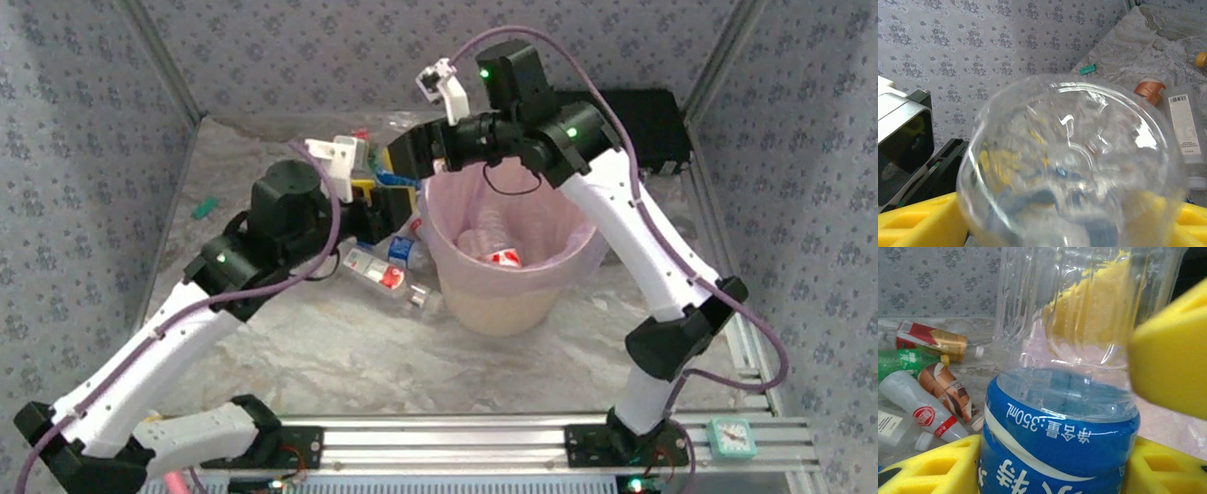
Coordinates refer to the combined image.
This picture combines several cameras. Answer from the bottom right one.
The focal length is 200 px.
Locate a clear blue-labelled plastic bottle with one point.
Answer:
[1057, 422]

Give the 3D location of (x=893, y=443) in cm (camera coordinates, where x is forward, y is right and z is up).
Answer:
(31.2, -23.7, -11.4)

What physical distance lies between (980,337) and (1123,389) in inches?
23.01

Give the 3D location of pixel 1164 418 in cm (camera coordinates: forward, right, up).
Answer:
(31.1, 18.6, -7.4)

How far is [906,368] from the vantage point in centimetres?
39.3

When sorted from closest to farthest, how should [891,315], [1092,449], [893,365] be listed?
[1092,449] < [893,365] < [891,315]

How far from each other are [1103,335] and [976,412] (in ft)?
1.303

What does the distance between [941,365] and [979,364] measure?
0.127 m

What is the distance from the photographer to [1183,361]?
34 millimetres

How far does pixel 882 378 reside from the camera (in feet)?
1.257

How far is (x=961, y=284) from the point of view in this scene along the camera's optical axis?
556 mm

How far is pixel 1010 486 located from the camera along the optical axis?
6.1 cm

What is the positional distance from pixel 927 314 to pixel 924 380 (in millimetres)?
274

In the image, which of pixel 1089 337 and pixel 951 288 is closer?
pixel 1089 337

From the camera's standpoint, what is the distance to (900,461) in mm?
341

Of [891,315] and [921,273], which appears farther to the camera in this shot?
[891,315]

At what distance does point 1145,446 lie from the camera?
0.250ft

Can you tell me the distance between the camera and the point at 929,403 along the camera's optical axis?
1.200ft
